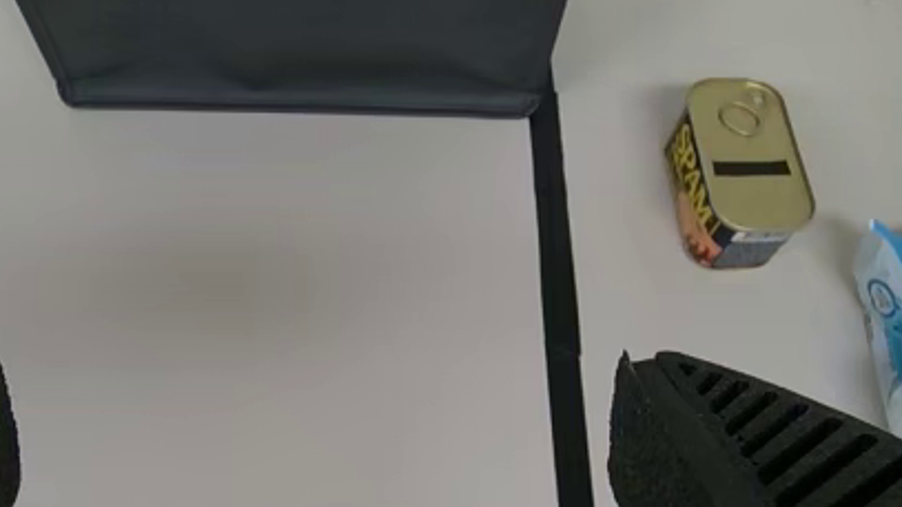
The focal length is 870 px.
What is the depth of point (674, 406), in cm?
9.9
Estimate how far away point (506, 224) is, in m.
0.508
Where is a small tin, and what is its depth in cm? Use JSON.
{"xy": [732, 153], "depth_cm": 47.4}
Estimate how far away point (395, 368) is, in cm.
46.9
